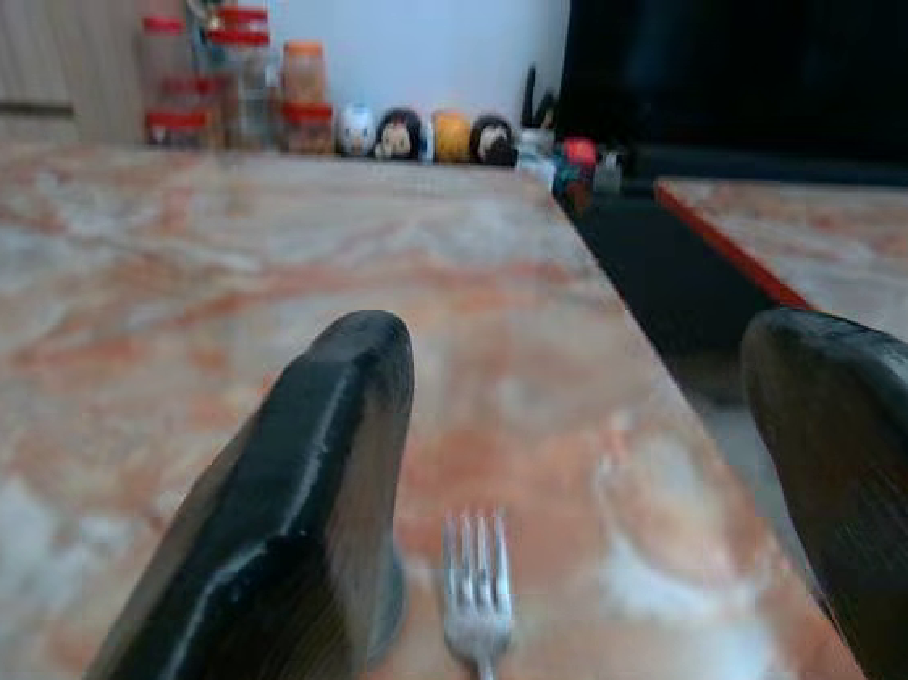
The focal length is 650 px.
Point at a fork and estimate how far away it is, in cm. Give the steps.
Position in the image: (480, 606)
Opposite edges: (444, 616), (512, 614)
Apparent size = √((512 − 444)² + (616 − 614)²) = 68 px
Actual size ≈ 2.3 cm
Distance = focal length × actual size ÷ apparent size = 650 × 2.3 ÷ 68 = 22.0 cm
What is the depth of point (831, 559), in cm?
7.8
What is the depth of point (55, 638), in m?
0.20
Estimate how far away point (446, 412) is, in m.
0.33
